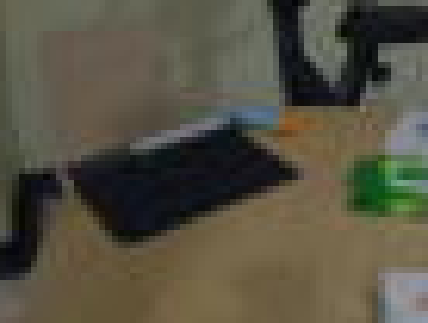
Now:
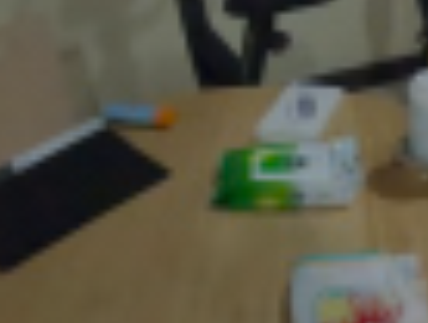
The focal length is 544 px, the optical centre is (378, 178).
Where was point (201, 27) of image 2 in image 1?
[295, 53]
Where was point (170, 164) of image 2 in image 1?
[299, 166]
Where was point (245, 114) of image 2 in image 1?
[366, 131]
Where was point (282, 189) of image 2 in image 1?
[417, 197]
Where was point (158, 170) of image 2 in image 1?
[287, 170]
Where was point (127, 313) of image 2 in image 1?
[270, 293]
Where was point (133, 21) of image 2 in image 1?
[222, 41]
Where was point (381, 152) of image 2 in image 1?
out of view
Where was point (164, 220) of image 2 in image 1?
[299, 215]
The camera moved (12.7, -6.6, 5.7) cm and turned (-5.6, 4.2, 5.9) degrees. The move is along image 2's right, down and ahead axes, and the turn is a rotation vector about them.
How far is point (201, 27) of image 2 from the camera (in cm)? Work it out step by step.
Same point in image 1: (295, 53)
Lens distortion: too large to triangulate
Depth ≈ 173.3 cm
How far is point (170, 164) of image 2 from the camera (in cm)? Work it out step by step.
Same point in image 1: (299, 166)
Lens distortion: too large to triangulate
Depth ≈ 82.1 cm
